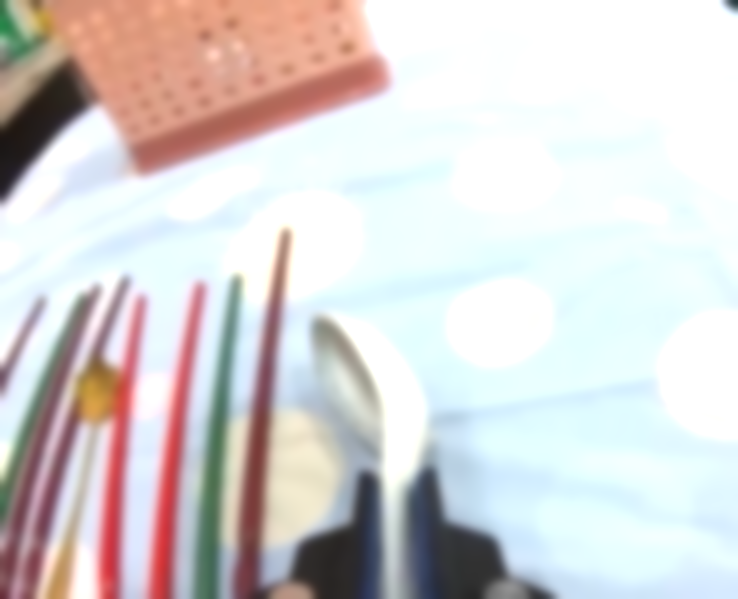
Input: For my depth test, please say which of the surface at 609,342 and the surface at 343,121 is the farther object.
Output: The surface at 343,121.
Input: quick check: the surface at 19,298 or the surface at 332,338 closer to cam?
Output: The surface at 332,338.
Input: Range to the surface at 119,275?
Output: 27.8cm.
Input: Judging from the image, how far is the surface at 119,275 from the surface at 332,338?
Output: 16.8cm.
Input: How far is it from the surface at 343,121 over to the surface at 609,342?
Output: 21.0cm.
